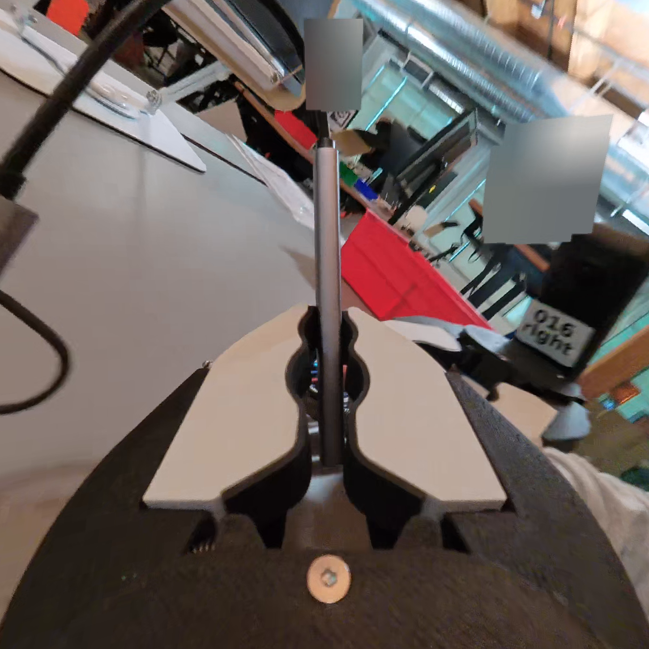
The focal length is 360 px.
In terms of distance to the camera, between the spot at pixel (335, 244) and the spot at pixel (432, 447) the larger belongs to the spot at pixel (335, 244).
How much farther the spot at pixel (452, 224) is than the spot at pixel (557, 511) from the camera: 466 cm.
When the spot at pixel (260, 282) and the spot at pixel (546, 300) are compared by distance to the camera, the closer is the spot at pixel (546, 300).
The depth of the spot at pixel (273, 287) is 37 cm.
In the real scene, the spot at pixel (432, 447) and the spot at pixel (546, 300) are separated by 19 cm, point to point.
